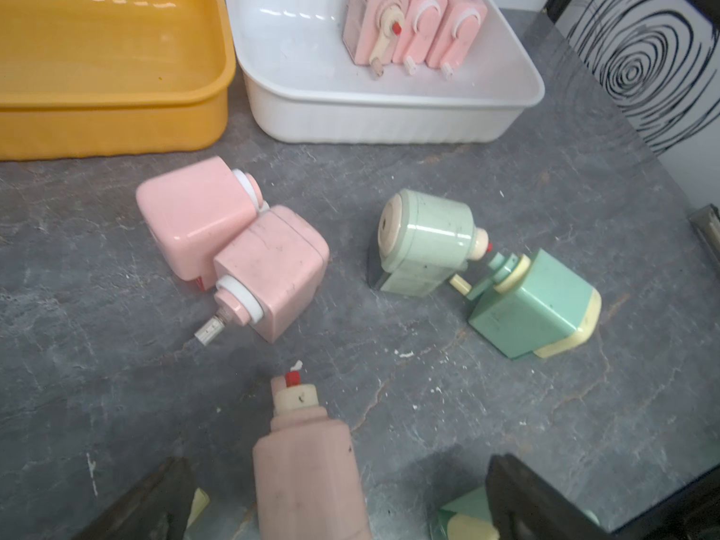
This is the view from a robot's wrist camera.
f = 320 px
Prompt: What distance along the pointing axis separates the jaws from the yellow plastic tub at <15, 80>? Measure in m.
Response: 0.29 m

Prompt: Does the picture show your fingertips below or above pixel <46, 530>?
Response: above

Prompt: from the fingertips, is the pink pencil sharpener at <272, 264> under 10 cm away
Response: no

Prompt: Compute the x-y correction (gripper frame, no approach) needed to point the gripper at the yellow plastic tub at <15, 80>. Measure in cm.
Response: left 31 cm / up 12 cm

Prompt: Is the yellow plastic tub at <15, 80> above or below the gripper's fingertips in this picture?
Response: above

